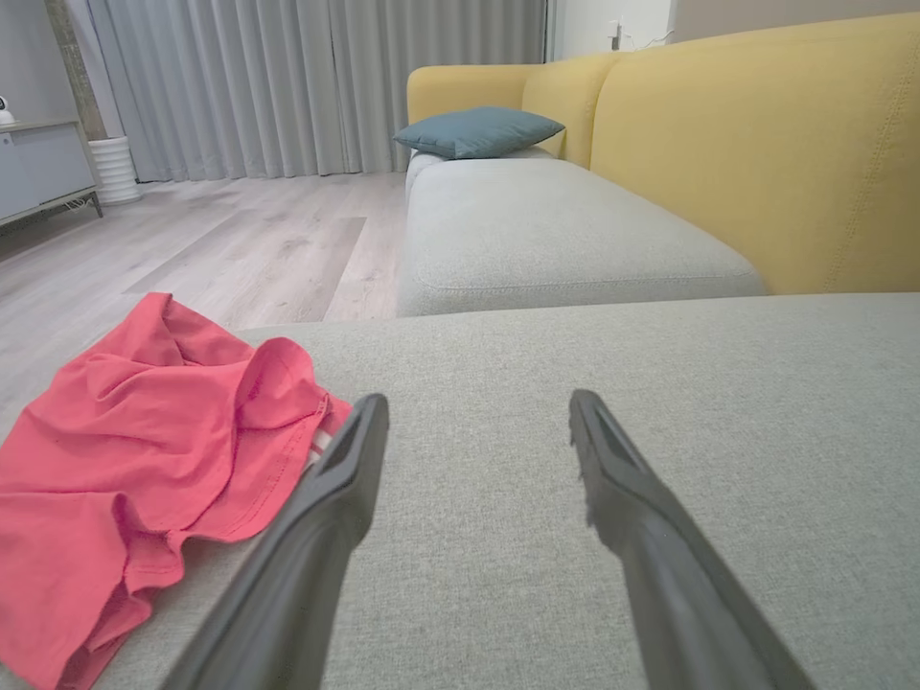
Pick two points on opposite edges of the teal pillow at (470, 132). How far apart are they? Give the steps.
True span ≈ 64.7 cm
Edges: (394, 136), (562, 128)
Span in the image = √((562 − 394)² + (136 − 128)²) = 168 px
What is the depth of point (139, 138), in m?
3.288
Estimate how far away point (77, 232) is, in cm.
224.9
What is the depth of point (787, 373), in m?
0.357
